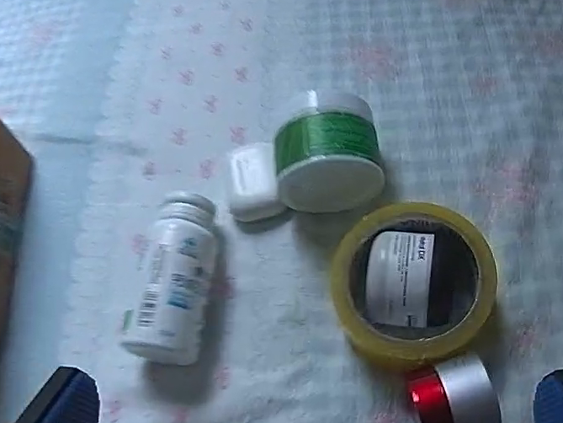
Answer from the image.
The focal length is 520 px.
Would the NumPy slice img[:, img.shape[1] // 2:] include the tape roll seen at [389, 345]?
yes

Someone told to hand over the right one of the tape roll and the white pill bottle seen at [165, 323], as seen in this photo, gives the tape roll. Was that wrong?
no

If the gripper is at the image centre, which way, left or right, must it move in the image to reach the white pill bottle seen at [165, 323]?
left

